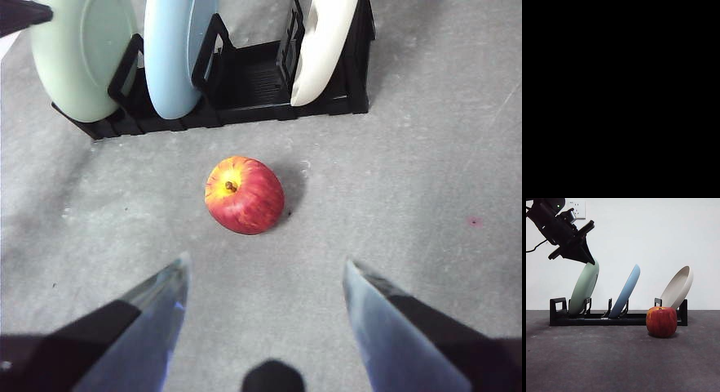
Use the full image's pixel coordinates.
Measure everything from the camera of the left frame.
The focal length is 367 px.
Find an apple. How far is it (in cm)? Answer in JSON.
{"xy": [243, 195], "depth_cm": 31.7}
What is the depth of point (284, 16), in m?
0.51
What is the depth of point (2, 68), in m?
0.80
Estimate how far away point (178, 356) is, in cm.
34.1
